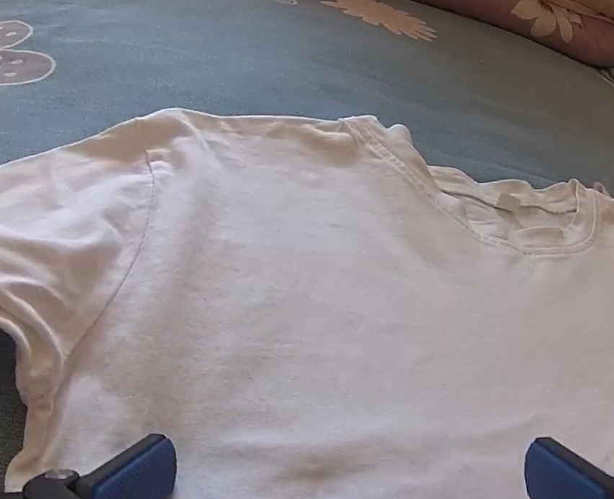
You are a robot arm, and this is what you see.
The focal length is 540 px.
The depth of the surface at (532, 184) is three hundred sixty millimetres.
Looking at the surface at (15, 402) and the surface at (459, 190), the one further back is the surface at (459, 190).
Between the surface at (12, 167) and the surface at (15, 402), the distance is one hundred twenty-five millimetres.
